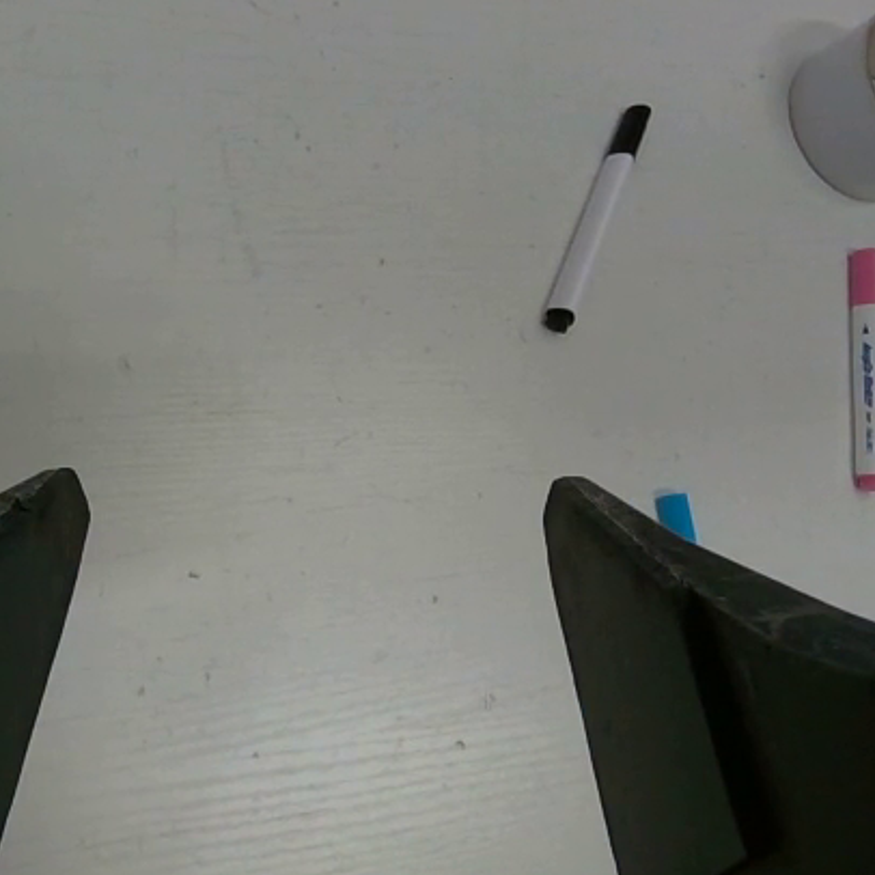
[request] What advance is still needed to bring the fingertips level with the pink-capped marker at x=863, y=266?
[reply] 23.9 cm
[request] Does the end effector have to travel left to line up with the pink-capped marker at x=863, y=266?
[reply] No
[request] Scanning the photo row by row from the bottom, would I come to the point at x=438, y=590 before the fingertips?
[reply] Yes
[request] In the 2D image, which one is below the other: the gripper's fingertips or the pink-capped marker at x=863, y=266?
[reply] The gripper's fingertips
